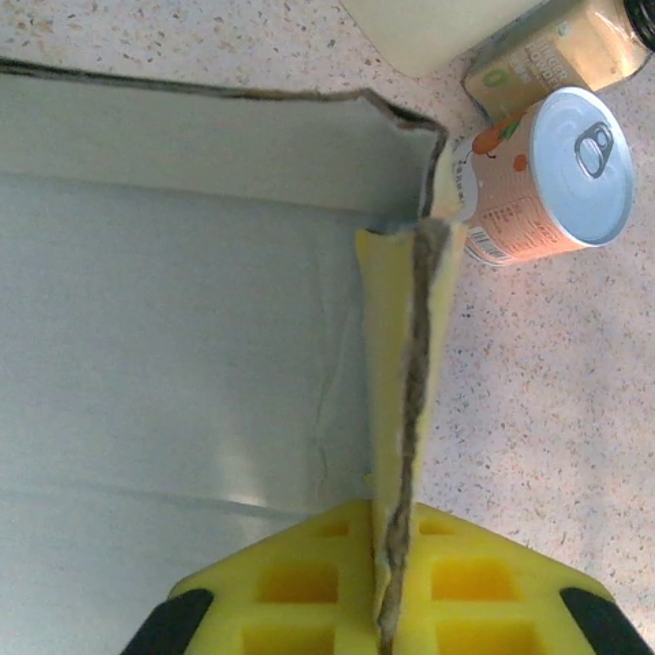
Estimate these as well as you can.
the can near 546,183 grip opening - 8.7cm
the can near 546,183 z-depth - 23.4cm
